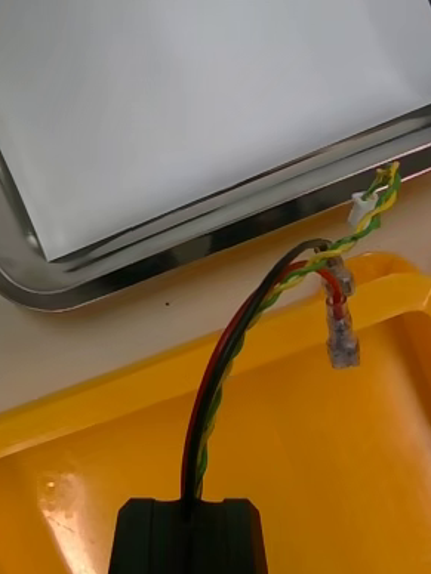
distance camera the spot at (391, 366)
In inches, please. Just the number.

11.7

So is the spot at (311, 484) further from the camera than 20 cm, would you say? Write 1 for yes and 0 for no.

1

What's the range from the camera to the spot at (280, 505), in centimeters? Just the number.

32.4

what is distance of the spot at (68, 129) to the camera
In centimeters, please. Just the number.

27.6

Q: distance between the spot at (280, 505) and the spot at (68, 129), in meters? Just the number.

0.224

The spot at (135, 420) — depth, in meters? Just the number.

0.317

